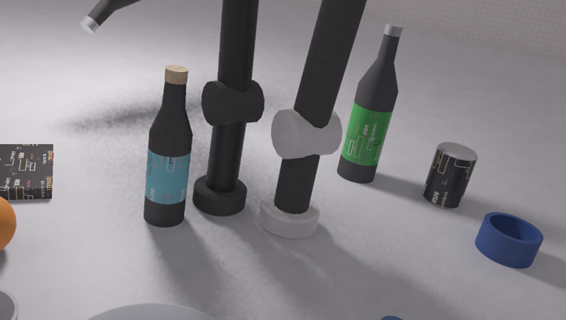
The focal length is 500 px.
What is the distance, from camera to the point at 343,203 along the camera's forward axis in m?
0.891

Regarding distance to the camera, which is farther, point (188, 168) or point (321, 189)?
point (321, 189)

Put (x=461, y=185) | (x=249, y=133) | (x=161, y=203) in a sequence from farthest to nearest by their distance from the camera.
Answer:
(x=249, y=133) → (x=461, y=185) → (x=161, y=203)

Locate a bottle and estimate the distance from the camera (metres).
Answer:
(169, 154), 0.679 metres

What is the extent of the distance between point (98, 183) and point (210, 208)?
0.193m

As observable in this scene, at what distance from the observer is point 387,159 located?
1.116 metres

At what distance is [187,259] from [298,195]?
187mm

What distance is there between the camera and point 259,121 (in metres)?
1.191

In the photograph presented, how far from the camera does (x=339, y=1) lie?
61.3 cm

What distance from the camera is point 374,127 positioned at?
3.042ft

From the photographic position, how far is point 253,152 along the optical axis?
102.2 centimetres

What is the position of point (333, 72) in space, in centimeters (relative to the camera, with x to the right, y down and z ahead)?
(6.6, -11.6, 65.8)

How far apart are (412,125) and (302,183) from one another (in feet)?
2.345

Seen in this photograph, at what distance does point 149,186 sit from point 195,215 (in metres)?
0.098

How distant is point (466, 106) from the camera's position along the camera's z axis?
164.7 cm

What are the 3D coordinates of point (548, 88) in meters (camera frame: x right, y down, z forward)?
(1.151, -0.311, 2.162)

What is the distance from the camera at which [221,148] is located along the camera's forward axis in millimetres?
748

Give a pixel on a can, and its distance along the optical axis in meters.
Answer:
(449, 175), 0.911 meters

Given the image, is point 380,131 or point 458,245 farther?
point 380,131
